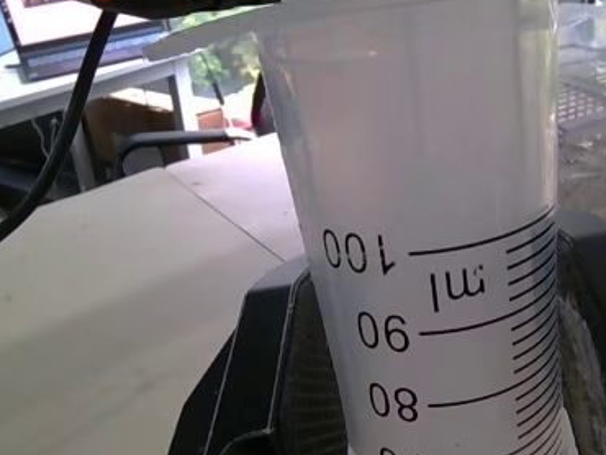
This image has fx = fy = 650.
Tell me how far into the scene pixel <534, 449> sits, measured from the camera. 83mm
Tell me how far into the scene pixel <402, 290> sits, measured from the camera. 73mm
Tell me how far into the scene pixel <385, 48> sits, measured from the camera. 66mm
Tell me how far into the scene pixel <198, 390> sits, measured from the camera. 69mm
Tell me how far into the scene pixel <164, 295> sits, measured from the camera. 431mm
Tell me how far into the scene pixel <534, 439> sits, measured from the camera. 83mm
